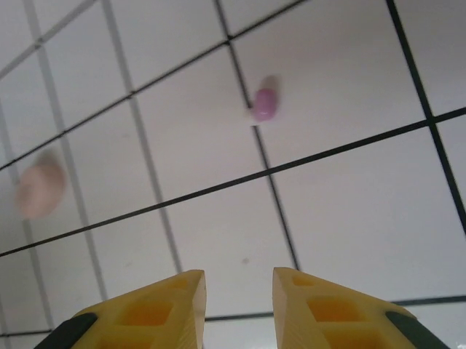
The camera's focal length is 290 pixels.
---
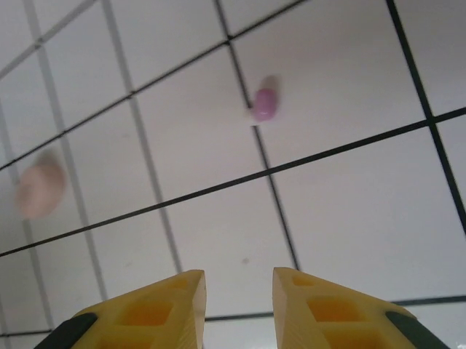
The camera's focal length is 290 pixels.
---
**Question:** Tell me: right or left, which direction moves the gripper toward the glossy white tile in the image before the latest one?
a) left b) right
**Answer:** b

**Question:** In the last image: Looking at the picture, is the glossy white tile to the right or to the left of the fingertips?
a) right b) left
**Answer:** a

